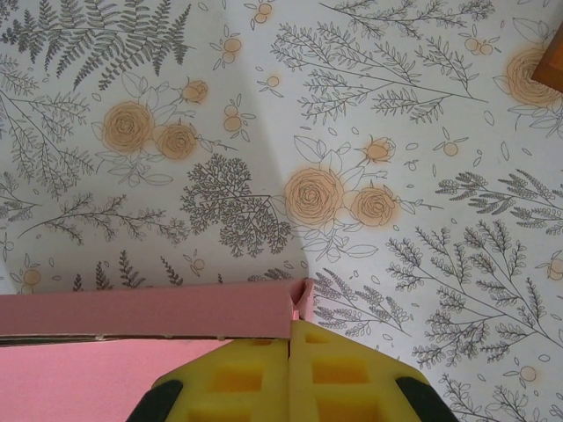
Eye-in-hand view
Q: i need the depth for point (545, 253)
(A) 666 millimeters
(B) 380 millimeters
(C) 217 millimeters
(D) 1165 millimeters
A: C
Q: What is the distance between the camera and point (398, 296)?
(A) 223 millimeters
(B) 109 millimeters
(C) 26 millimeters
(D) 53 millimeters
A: A
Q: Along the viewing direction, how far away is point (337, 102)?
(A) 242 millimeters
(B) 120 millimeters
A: A
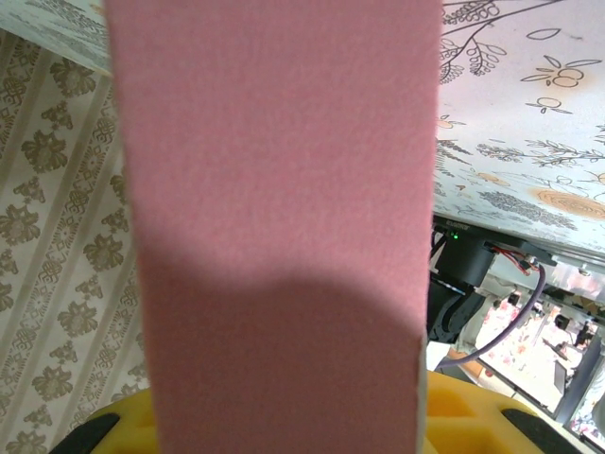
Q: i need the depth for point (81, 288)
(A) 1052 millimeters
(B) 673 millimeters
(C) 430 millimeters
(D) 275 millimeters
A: B
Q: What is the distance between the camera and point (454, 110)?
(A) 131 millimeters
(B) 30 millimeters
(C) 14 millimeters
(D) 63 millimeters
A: A
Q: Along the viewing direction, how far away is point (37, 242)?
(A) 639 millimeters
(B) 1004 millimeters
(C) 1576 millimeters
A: A
